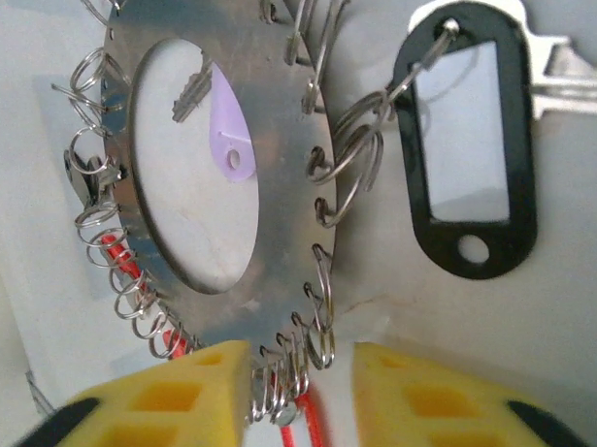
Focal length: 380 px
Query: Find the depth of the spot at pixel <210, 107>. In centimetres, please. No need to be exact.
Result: 12
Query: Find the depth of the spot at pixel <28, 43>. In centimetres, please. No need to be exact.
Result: 22
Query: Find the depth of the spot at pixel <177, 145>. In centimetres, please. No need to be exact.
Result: 14
